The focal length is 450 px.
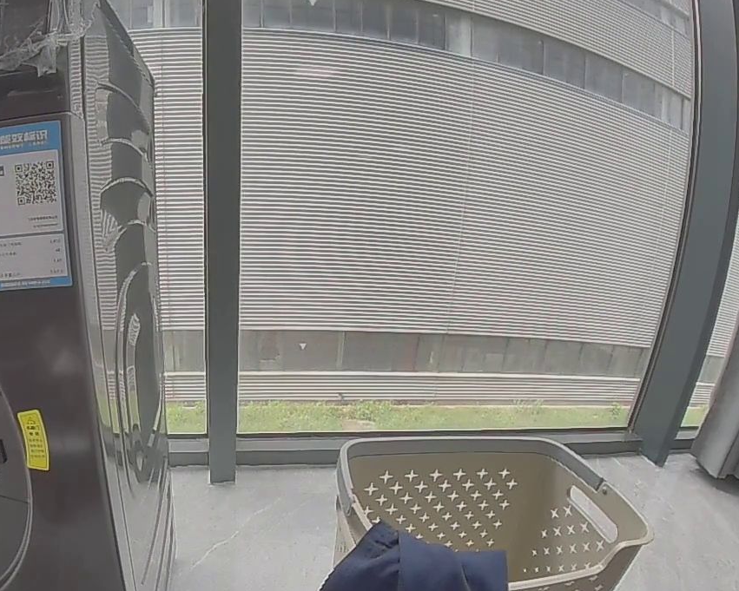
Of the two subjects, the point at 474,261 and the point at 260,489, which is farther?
the point at 474,261

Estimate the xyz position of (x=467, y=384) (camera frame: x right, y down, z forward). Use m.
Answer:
(0.297, 0.254, 1.373)

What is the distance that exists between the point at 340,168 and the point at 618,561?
3.110 ft

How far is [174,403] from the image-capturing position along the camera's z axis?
103.6cm

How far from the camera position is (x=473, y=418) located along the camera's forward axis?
1.412 m

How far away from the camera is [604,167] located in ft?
4.480

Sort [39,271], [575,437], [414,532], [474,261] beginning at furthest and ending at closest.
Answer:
1. [575,437]
2. [474,261]
3. [414,532]
4. [39,271]

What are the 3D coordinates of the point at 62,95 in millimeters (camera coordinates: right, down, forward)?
(-182, -143, 248)

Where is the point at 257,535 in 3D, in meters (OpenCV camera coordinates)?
(-0.217, 0.501, 0.844)

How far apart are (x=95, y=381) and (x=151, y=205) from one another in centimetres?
33.9

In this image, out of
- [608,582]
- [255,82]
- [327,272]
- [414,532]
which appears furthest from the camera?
[327,272]

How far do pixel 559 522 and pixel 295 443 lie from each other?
2.323 ft

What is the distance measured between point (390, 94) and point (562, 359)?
36.72 inches

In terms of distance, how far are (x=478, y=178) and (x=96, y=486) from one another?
3.808 feet

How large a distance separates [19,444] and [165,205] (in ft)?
2.536

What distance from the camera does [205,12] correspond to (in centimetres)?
84.5

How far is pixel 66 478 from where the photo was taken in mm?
286

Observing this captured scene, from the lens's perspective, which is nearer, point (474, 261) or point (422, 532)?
point (422, 532)

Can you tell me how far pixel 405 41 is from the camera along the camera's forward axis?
1.103 metres

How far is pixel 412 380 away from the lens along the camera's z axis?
1304 mm

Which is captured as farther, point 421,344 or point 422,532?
point 421,344

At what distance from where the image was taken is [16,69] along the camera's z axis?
0.742 ft

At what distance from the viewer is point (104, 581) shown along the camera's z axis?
315mm
